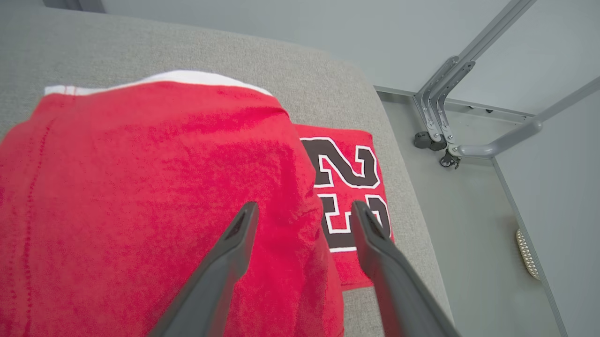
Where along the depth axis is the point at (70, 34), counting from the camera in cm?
21.0 centimetres
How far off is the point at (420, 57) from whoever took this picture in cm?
69.7 centimetres
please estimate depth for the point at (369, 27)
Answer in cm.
59.2 centimetres
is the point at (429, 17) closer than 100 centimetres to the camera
yep
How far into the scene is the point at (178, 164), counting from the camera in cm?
14.2 centimetres
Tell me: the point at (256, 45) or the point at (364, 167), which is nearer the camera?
the point at (364, 167)
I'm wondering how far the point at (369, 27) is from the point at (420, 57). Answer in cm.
21.7 centimetres
